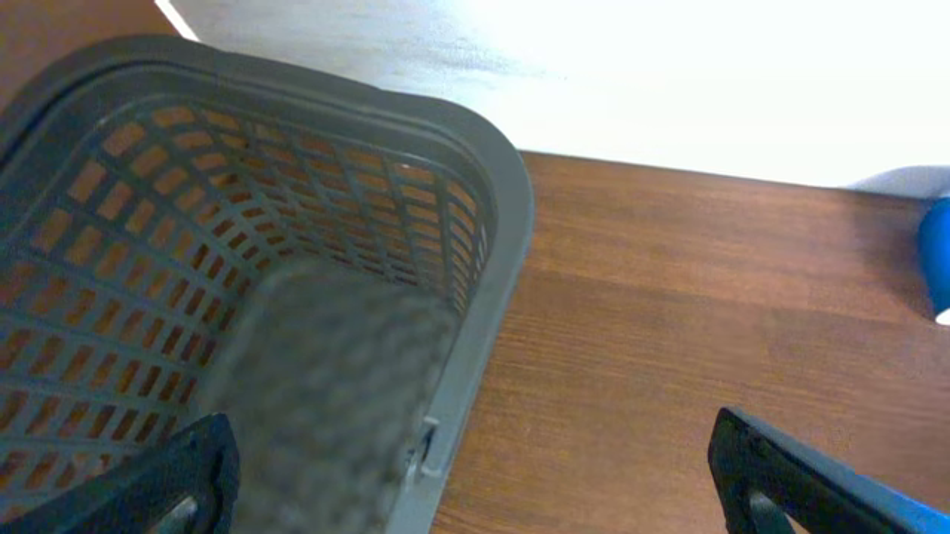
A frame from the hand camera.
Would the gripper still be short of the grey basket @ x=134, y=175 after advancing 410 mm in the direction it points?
No
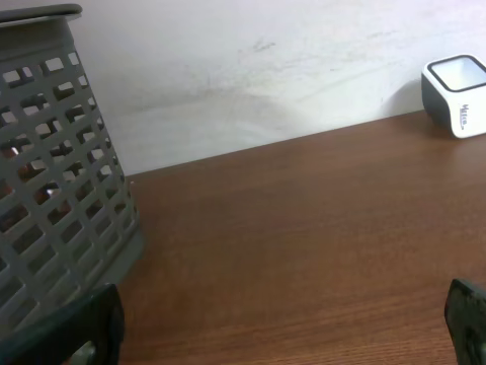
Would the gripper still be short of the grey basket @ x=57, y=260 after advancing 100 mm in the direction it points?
Yes
